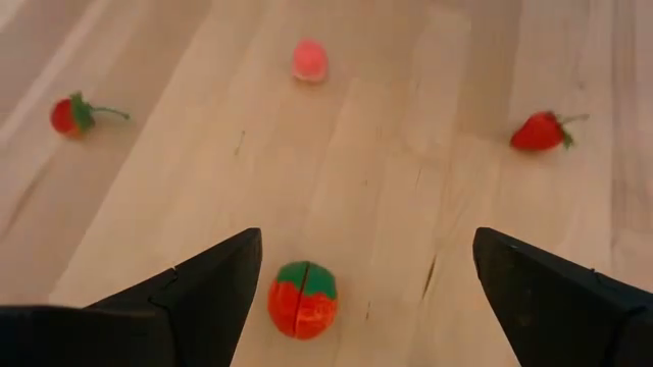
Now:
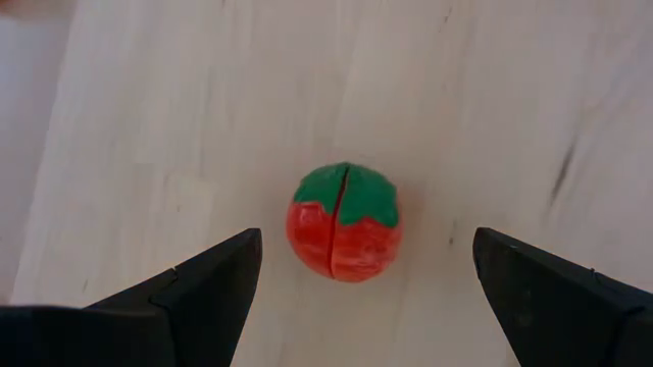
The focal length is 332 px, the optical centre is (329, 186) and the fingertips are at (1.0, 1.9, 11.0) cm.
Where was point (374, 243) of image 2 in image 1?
[323, 307]
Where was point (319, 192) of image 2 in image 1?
[292, 275]
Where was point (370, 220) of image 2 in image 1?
[321, 293]
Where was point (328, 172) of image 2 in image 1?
[299, 266]
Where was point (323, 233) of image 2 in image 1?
[293, 301]
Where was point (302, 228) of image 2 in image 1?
[280, 298]
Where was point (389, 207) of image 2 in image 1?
[332, 287]
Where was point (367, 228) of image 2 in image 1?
[319, 298]
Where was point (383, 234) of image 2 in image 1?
[327, 303]
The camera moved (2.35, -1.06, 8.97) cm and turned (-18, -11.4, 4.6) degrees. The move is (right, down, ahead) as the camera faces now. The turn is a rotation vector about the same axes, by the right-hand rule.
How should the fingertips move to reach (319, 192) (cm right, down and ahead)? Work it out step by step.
Same point in image 1: (292, 275)
Lens distortion: small
Corrected for the turn = (292, 275) rotated by (18, 11.4, -4.6) degrees = (362, 168)
Shift in x = 362 - 319 = 43 px
Pixels from centre = 362 - 329 = 33 px
Depth = (focal length · move right - pixels from centre · move ahead) / shift = (332 · 2.35 - 33 · 8.97) / 43 = (780.2 - 296.01) / 43 = 484.19 / 43 = 11.3 cm
Right of the camera = (x - centre x) · depth / focal length = (319 - 329) · 11.3 / 332 = -0.3 cm
Down from the camera = (y - centre y) · depth / focal length = (192 - 186) · 11.3 / 332 = 0.2 cm
From the fingertips = (right, down, depth) - fingertips = (-0.3, 0.2, 11.3) - (1.0, 1.9, 11.0) = (-1.3, -1.7, 0.3) cm
If I closed now, would that point be between the fingertips? maybe
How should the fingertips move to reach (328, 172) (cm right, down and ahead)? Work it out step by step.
Same point in image 1: (299, 266)
Lens distortion: small
Corrected for the turn = (299, 266) rotated by (18, 11.4, -4.6) degrees = (368, 159)
Shift in x = 368 - 328 = 40 px
Pixels from centre = 368 - 329 = 39 px
Depth = (focal length · move right - pixels from centre · move ahead) / shift = (332 · 2.35 - 39 · 8.97) / 40 = (780.2 - 349.83) / 40 = 430.37 / 40 = 10.8 cm
Right of the camera = (x - centre x) · depth / focal length = (328 - 329) · 10.8 / 332 = 0.0 cm
Down from the camera = (y - centre y) · depth / focal length = (172 - 186) · 10.8 / 332 = -0.5 cm
From the fingertips = (right, down, depth) - fingertips = (0.0, -0.5, 10.8) - (1.0, 1.9, 11.0) = (-1.0, -2.4, -0.2) cm
If I closed now, would that point be between the fingertips? no
